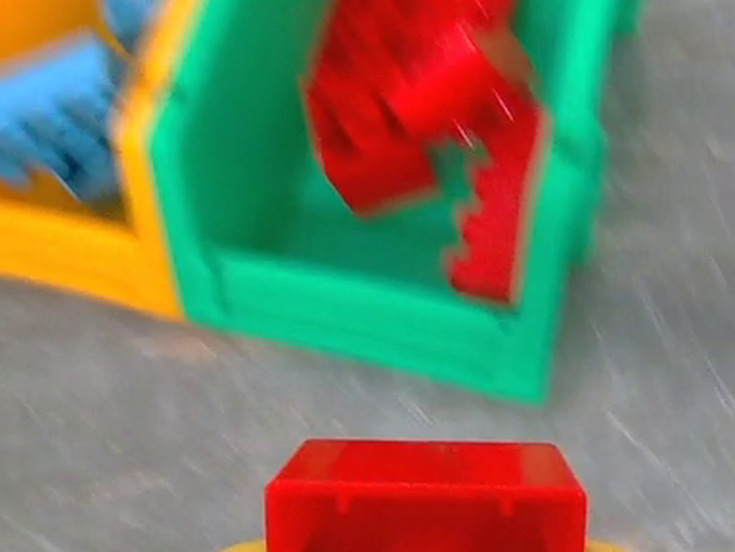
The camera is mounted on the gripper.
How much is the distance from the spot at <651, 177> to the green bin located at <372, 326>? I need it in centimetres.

11.2 centimetres

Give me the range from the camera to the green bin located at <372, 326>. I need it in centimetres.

22.1 centimetres

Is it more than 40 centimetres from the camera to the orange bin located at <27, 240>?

no

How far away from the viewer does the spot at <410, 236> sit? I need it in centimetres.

26.8 centimetres

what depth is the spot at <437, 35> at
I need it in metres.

0.265 metres

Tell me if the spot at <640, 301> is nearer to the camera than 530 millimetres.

yes

